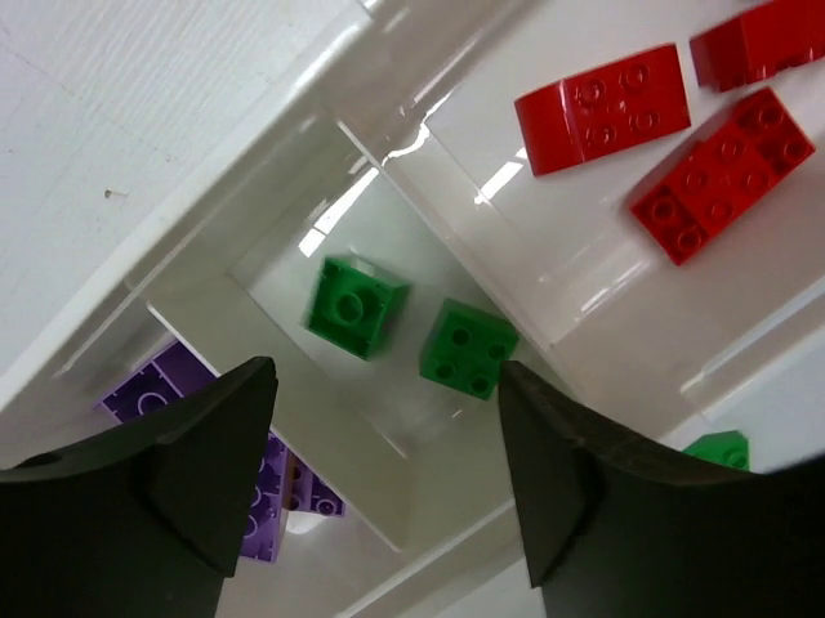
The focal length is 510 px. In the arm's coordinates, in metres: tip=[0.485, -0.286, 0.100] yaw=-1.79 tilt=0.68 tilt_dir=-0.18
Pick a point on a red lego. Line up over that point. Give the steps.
Red lego: at (606, 110)
Spot straight below the gripper: (396, 320)
Offset right in the picture ≈ 0.078 m
Offset up in the picture ≈ 0.083 m
Picture right, in the arm's axes = (cos(yaw), sin(yaw)) = (cos(-1.79), sin(-1.79)) = (-0.217, -0.976)
Picture up, in the arm's axes = (-sin(yaw), cos(yaw)) = (0.976, -0.217)
Move = offset right * picture right + offset up * picture up = 0.078 * (-0.217, -0.976) + 0.083 * (0.976, -0.217) = (0.064, -0.094) m
Goal = tip + move = (0.485, -0.286) + (0.064, -0.094) = (0.549, -0.380) m
Distance to move = sqrt(0.064^2 + (-0.094)^2) = 0.114 m
Lined up to begin with (within 0.02 m)? 0.114 >= 0.02, so no
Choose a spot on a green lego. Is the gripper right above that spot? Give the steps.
Green lego: at (356, 308)
Spot straight below the gripper: (396, 320)
Offset right in the picture ≈ -0.016 m
Offset up in the picture ≈ 0.008 m
Picture right, in the arm's axes = (cos(yaw), sin(yaw)) = (cos(-1.79), sin(-1.79)) = (-0.217, -0.976)
Picture up, in the arm's axes = (-sin(yaw), cos(yaw)) = (0.976, -0.217)
Move = offset right * picture right + offset up * picture up = -0.016 * (-0.217, -0.976) + 0.008 * (0.976, -0.217) = (0.011, 0.014) m
Goal = tip + move = (0.485, -0.286) + (0.011, 0.014) = (0.496, -0.272) m
Distance to move = sqrt(0.011^2 + 0.014^2) = 0.018 m
Lined up (within 0.02 m)? 0.018 < 0.02, so yes
